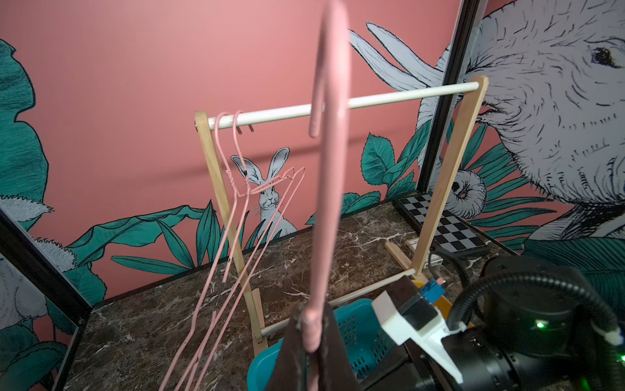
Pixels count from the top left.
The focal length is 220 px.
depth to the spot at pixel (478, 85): 35.3 cm
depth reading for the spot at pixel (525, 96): 60.9 cm
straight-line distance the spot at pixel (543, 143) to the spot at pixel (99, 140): 107.5 cm
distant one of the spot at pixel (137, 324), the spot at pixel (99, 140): the spot at pixel (137, 324)
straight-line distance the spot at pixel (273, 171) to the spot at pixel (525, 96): 73.6 cm
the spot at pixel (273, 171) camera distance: 65.3 cm
